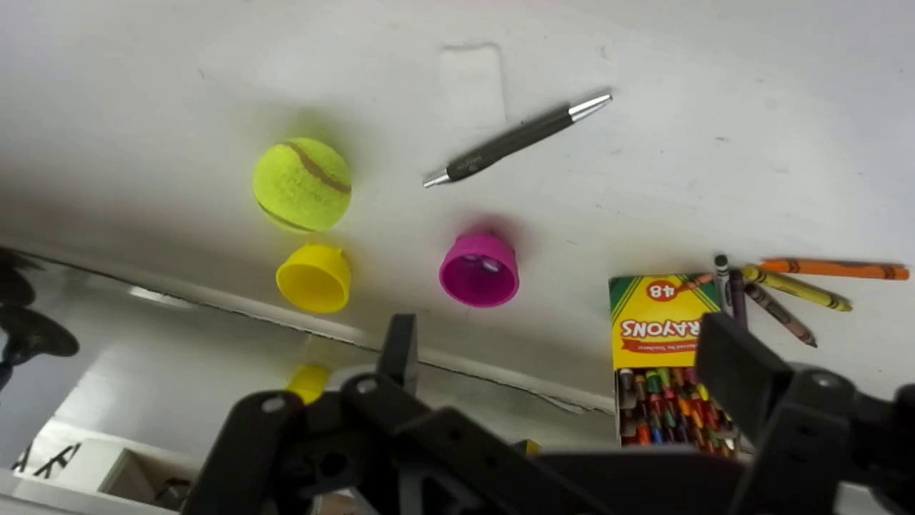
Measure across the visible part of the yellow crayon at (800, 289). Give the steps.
Real size ≈ 8.6 cm
Endpoints: (742, 269), (852, 307)
Size in pixels = √((852 - 742)² + (307 - 269)²) = 116 px
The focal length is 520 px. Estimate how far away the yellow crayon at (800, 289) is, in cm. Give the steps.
Depth = focal length × real size / size in pixels = 520 × 8.6 / 116 = 38.6 cm
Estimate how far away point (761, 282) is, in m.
0.372
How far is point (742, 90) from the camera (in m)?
0.290
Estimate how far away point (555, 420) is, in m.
0.559
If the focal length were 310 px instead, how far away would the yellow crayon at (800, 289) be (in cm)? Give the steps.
Depth = focal length × real size / size in pixels = 310 × 8.6 / 116 = 23.0 cm
